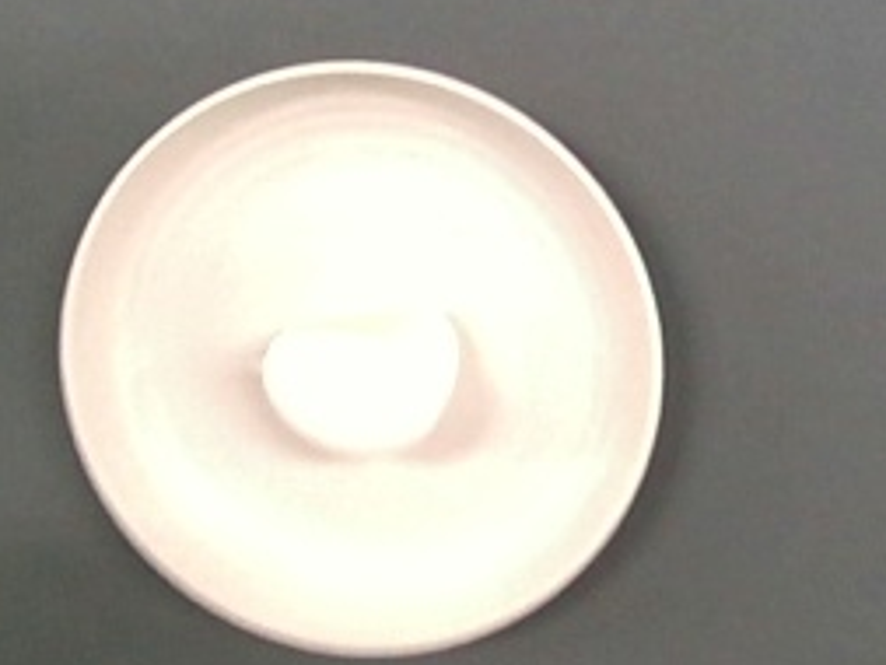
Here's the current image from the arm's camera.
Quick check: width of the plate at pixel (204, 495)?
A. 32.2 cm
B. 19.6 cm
B.
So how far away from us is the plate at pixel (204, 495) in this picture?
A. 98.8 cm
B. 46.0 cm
B.
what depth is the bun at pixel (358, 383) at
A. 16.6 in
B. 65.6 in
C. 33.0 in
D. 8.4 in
A.
